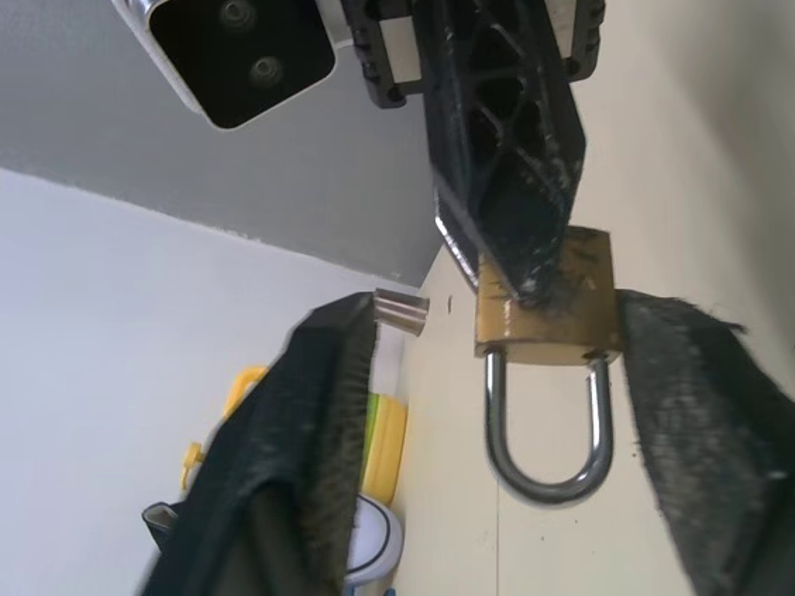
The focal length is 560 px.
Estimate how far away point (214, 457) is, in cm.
6.5
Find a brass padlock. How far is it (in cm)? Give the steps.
Position in the image: (572, 328)
Edge pixels: (486, 373), (609, 361)
Size in the image = sqrt((609 - 486)^2 + (373 - 361)^2) = 124 px
True size ≈ 2.2 cm
Depth = focal length * true size / size in the image = 560 * 2.2 / 124 = 9.9 cm
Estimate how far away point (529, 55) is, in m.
0.10
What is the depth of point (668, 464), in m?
0.08
